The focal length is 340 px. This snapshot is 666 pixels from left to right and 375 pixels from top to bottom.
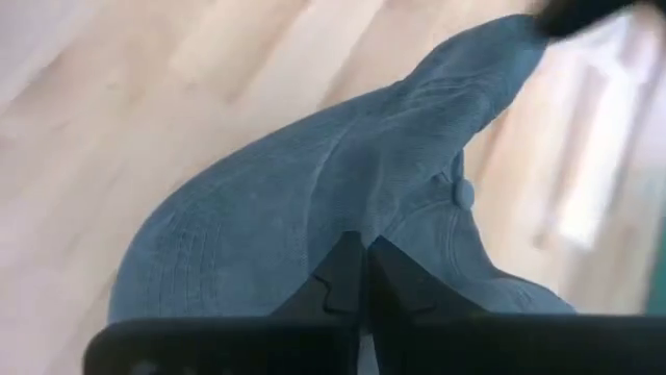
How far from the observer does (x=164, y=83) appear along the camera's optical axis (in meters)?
0.203

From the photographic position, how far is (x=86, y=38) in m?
0.193

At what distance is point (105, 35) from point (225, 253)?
162mm

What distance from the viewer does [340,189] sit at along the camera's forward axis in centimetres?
13.0

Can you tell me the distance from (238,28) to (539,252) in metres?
0.289

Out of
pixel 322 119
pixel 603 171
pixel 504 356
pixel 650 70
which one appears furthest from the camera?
pixel 650 70

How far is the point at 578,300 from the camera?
28.6 cm

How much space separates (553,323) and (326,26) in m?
0.248

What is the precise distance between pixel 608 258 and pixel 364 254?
32.8 cm

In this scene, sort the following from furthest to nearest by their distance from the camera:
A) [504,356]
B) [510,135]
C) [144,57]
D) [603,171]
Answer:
1. [603,171]
2. [510,135]
3. [144,57]
4. [504,356]

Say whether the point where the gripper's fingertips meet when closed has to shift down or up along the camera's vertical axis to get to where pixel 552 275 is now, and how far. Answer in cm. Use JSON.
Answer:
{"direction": "down", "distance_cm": 5.4}

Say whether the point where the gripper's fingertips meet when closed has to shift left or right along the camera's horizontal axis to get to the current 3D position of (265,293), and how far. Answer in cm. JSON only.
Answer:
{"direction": "left", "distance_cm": 3.4}

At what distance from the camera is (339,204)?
0.418 ft

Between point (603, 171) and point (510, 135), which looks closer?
point (510, 135)

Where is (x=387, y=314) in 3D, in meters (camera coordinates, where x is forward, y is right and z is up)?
(0.075, 0.013, -0.028)

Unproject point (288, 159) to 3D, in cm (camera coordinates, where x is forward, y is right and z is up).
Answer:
(14.0, -1.7, 1.2)

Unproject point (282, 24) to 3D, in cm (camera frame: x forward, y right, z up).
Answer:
(23.3, -3.3, 11.4)

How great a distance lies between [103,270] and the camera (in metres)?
0.180

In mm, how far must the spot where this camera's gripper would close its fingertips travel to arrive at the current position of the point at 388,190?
28

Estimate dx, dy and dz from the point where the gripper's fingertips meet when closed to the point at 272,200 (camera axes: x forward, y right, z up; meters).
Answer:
(0.025, -0.034, 0.014)

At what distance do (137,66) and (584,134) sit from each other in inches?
14.69

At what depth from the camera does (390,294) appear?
0.073 meters

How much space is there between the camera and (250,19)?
0.742 ft

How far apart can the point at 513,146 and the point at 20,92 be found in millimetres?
339

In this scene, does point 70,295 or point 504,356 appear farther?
point 70,295

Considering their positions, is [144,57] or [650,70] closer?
[144,57]

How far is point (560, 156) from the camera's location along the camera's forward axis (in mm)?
301
